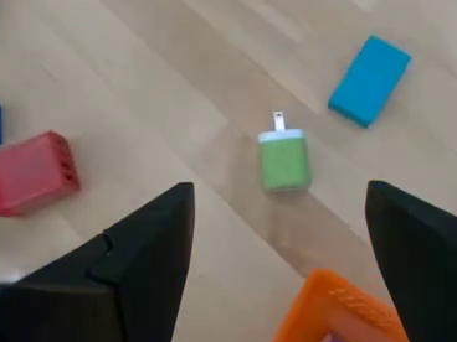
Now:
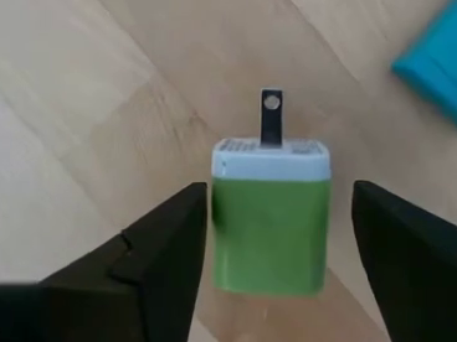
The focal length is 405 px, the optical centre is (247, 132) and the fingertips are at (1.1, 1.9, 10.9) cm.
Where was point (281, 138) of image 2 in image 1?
[283, 128]
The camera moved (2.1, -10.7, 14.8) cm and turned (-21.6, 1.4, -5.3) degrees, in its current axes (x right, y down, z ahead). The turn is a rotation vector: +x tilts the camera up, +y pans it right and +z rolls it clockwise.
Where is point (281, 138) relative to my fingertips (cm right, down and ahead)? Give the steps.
Match in image 1: (283, 128)
Lens distortion: small
Corrected for the turn = (283, 128) rotated by (21.6, -1.4, 5.3) degrees = (283, -29)
Disparity in y = -29 - 138 = -167 px
Pixels from centre = -29 - 132 = -161 px
Depth = (focal length * move down - pixels from centre * move ahead) / disparity = (405 * (-10.7) - (-161) * 14.8) / (-167) = (-4333.5 - (-2382.8)) / (-167) = -1950.7 / (-167) = 11.7 cm
Right of the camera = (x - centre x) * depth / focal length = (281 - 247) * 11.7 / 405 = 1.0 cm
Down from the camera = (y - centre y) * depth / focal length = (138 - 132) * 11.7 / 405 = 0.2 cm
From the fingertips = (right, down, depth) - fingertips = (1.0, 0.2, 11.7) - (1.1, 1.9, 10.9) = (-0.1, -1.7, 0.8) cm
Would the fingertips close on that exact spot? maybe
